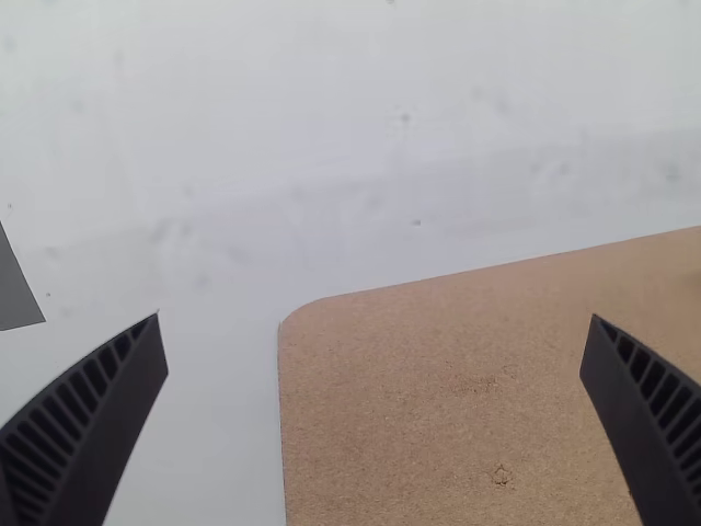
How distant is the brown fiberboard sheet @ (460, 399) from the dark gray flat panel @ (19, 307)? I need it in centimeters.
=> 74.6
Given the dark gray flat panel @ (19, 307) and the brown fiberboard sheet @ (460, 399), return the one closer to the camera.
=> brown fiberboard sheet
